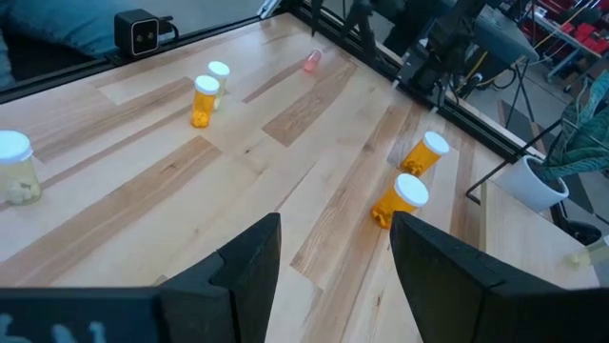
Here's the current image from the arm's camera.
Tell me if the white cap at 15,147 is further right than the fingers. no
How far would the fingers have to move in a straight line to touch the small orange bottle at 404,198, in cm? 27.0
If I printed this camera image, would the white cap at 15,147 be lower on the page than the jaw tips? no
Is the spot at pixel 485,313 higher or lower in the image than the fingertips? lower
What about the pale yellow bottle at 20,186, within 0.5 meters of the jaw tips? yes
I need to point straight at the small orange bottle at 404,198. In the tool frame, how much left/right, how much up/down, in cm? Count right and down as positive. (10.0, 9.8)
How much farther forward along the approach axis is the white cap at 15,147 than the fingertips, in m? 0.112
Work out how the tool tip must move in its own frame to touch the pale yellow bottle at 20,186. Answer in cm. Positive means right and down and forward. (-23.4, 3.7, 12.1)
